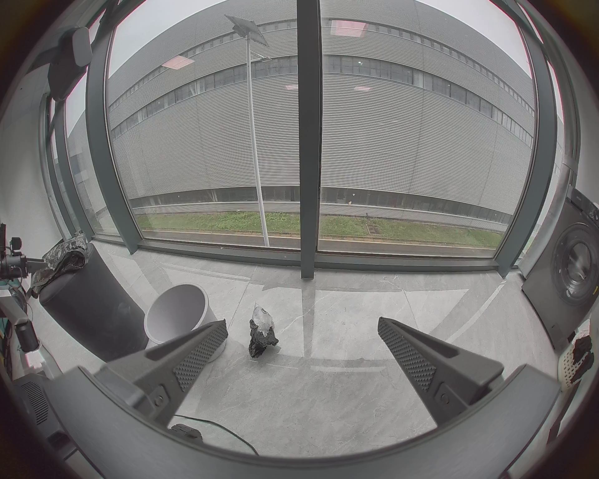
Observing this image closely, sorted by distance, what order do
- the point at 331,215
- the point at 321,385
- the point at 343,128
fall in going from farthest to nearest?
the point at 331,215 → the point at 343,128 → the point at 321,385

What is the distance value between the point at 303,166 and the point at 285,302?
0.54 metres

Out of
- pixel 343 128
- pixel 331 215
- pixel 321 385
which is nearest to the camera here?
pixel 321 385

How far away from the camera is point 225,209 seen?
0.80m

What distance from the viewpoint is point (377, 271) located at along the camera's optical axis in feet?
2.52

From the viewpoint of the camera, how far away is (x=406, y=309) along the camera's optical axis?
1.919 feet

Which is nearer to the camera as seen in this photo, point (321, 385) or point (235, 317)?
point (321, 385)

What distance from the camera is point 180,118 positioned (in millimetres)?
532

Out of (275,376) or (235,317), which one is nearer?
(275,376)

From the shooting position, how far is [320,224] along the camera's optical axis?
0.81 m

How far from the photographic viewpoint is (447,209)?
2.135 ft

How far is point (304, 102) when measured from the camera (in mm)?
400

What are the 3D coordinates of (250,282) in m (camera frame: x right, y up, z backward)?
(-0.240, -0.207, -0.753)

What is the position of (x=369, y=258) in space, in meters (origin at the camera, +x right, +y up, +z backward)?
(0.366, -0.097, -0.794)

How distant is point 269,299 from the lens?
0.68m

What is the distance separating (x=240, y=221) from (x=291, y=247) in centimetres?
30.9

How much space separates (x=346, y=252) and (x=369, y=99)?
28.55 inches

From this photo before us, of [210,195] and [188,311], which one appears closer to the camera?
[188,311]

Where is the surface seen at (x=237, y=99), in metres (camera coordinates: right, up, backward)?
(-0.250, 0.565, -0.500)

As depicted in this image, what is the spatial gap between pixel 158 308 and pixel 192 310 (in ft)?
0.44

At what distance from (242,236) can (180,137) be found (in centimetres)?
61.5

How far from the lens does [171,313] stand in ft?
1.49

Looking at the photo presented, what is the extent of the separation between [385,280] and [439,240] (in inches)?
16.85
